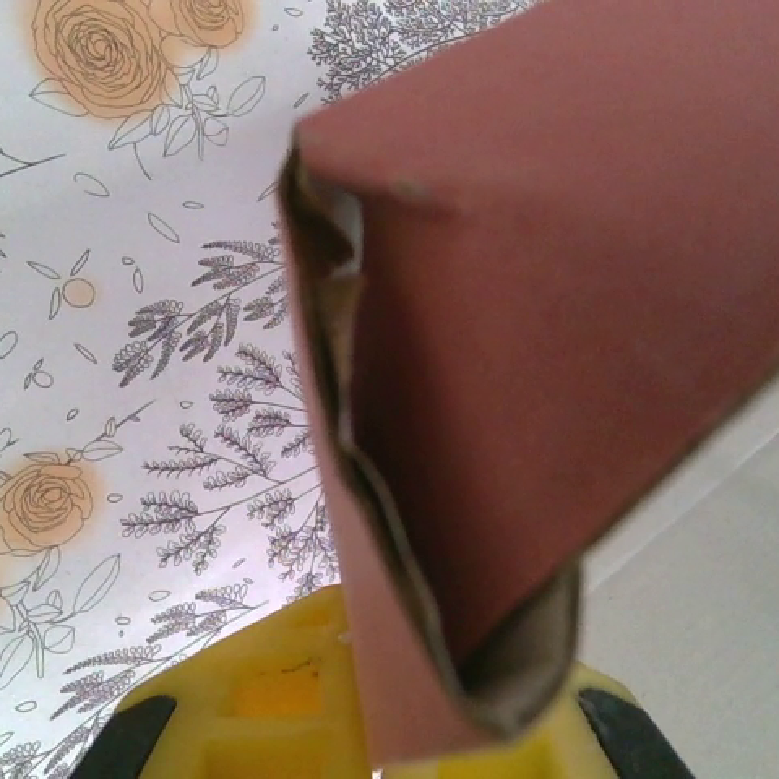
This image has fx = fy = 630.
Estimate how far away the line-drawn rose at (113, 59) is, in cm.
19.3
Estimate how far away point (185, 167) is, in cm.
21.3
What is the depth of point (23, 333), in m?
0.186
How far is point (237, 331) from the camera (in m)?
0.225
